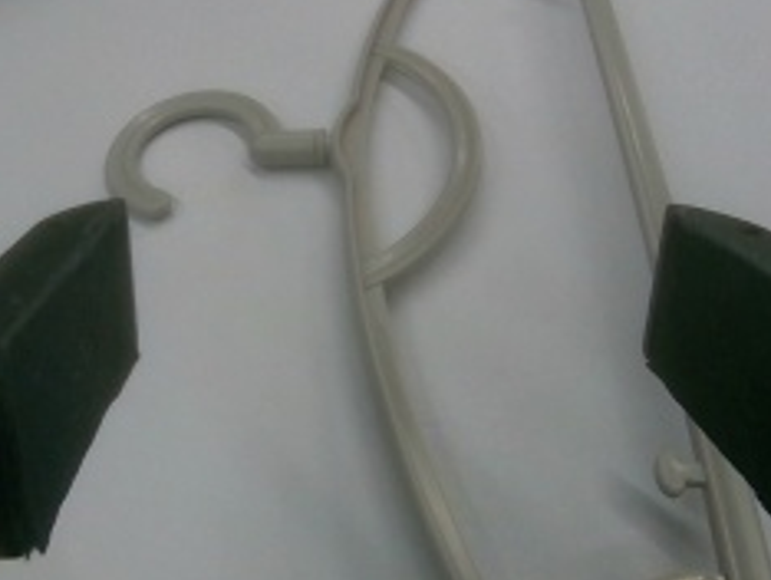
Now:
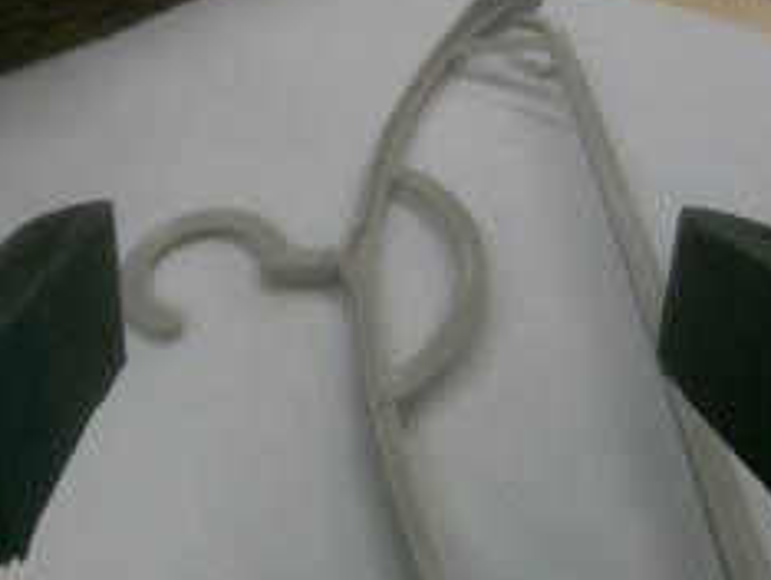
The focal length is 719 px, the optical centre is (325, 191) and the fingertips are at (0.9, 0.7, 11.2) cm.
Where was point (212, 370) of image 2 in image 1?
[203, 254]
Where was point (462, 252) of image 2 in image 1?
[456, 136]
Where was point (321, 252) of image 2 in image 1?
[312, 134]
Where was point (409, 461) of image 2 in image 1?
[394, 339]
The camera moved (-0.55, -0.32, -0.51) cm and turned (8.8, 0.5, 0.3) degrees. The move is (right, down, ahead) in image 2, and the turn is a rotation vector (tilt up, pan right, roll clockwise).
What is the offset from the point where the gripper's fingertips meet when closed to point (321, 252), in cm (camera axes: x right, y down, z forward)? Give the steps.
Same point in image 1: (312, 134)
Lens distortion: small
Corrected for the turn = (312, 134) rotated by (-8.8, -0.5, -0.3) degrees = (306, 245)
Parallax in x = 306 − 321 = -15 px
Pixels from centre = 306 − 325 = -19 px
Depth = (focal length × move right − pixels from centre × move ahead) ÷ parallax = (719 × (-0.55) − (-19) × (-0.51)) ÷ (-15) = (-395.45 − 9.69) ÷ (-15) = -405.14 ÷ (-15) = 27.0 cm
Right of the camera = (x − centre x) × depth ÷ focal length = (321 − 325) × 27.0 ÷ 719 = -0.2 cm
Down from the camera = (y − centre y) × depth ÷ focal length = (252 − 191) × 27.0 ÷ 719 = 2.3 cm
Offset = (right, down, depth) − fingertips = (-0.2, 2.3, 27.0) − (0.9, 0.7, 11.2) = (-1.1, 1.6, 15.8) cm
Is that point where the fingertips would close? no
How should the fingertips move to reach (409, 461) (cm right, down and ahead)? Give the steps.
Same point in image 1: (394, 339)
Lens distortion: small
Corrected for the turn = (394, 339) rotated by (-8.8, -0.5, -0.3) degrees = (392, 458)
Parallax in x = 392 − 409 = -17 px
Pixels from centre = 392 − 325 = 67 px
Depth = (focal length × move right − pixels from centre × move ahead) ÷ parallax = (719 × (-0.55) − 67 × (-0.51)) ÷ (-17) = (-395.45 − (-34.17)) ÷ (-17) = -361.28 ÷ (-17) = 21.3 cm
Right of the camera = (x − centre x) × depth ÷ focal length = (409 − 325) × 21.3 ÷ 719 = 2.5 cm
Down from the camera = (y − centre y) × depth ÷ focal length = (461 − 191) × 21.3 ÷ 719 = 8.0 cm
Offset = (right, down, depth) − fingertips = (2.5, 8.0, 21.3) − (0.9, 0.7, 11.2) = (1.6, 7.3, 10.1) cm
Is that point where the fingertips would close? no
